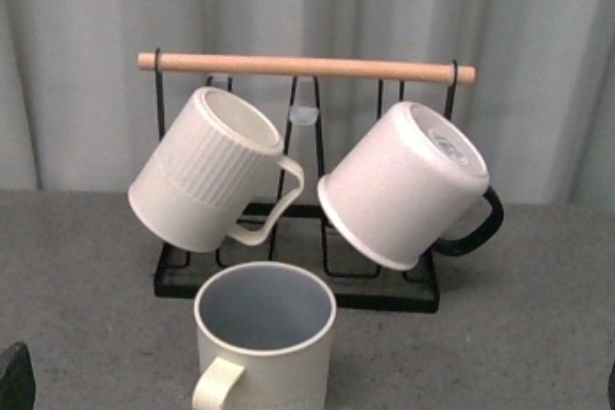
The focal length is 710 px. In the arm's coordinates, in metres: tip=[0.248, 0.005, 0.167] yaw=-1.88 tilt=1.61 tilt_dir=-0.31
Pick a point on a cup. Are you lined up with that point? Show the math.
Cup: at (262, 311)
Spot straight below the gripper: below the picture
Error right in the picture ≈ -0.006 m
Error up in the picture ≈ 0.295 m
Picture right, in the arm's axes = (cos(yaw), sin(yaw)) = (cos(-1.88), sin(-1.88)) = (-0.304, -0.953)
Picture up, in the arm's axes = (-sin(yaw), cos(yaw)) = (0.953, -0.304)
Move = error right · picture right + error up · picture up = -0.006 · (-0.304, -0.953) + 0.295 · (0.953, -0.304) = (0.283, -0.084) m
New position = tip + move = (0.248, 0.005) + (0.283, -0.084) = (0.531, -0.079) m
Distance to move = √(0.283² + (-0.084)²) = 0.295 m
Lined up (within 0.02 m)? 0.295 ≥ 0.02, so no
